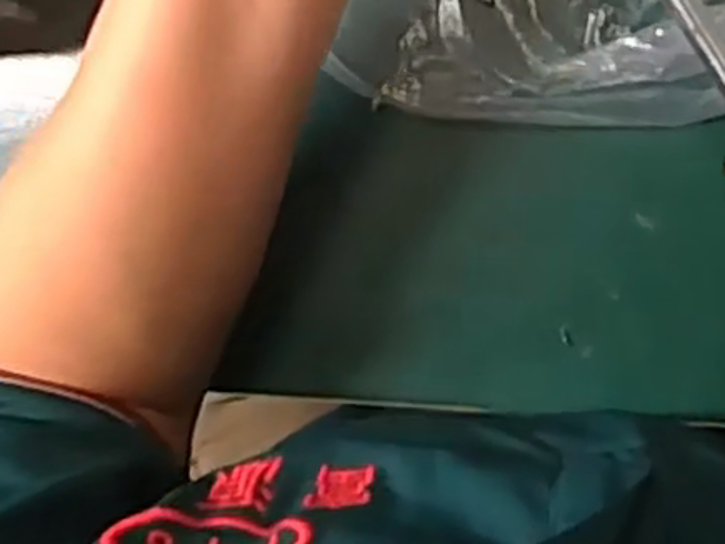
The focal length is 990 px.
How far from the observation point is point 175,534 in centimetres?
28.5

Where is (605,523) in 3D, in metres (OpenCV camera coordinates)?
(0.062, 0.064, 0.256)

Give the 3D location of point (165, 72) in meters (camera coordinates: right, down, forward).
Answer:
(-0.059, -0.065, 0.346)

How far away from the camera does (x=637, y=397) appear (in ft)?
1.34

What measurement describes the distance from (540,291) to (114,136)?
0.17 metres

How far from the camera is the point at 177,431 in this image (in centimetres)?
41.4

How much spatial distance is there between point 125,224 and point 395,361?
13.0cm

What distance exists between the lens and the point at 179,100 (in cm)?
35.0

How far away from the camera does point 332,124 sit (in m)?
0.44

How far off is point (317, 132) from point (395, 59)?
48 millimetres

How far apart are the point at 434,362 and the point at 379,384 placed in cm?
2.4

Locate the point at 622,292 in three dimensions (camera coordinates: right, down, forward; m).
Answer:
(0.108, 0.010, 0.412)

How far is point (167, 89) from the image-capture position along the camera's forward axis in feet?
1.14

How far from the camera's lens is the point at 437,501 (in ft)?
0.95

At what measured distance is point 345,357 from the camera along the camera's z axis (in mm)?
442

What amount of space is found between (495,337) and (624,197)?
3.15 inches

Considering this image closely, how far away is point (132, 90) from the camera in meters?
0.35
